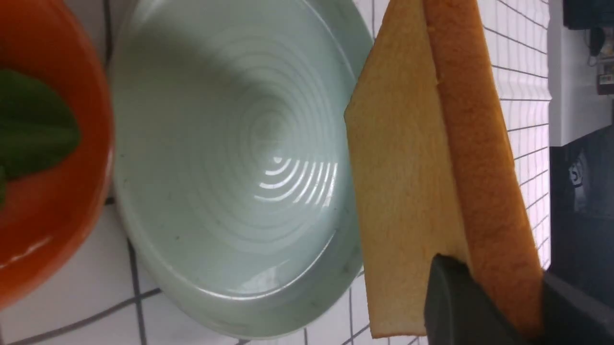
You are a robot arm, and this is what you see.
**Determine the additional camera distance of pixel (265, 107) over pixel (470, 21). Tell me briefly.**
Roughly 0.109 m.

**Please report the distance between the lens and pixel (349, 304). Answer in a sentence.**
That's 0.287 m.

**From this vantage point, how far off is pixel (475, 312)? Answer in a sentence.**
Its depth is about 0.088 m.

**Say whether pixel (142, 181) is located less than 0.07 m from the camera that shot this. Write 1 for yes and 0 for no.**
0

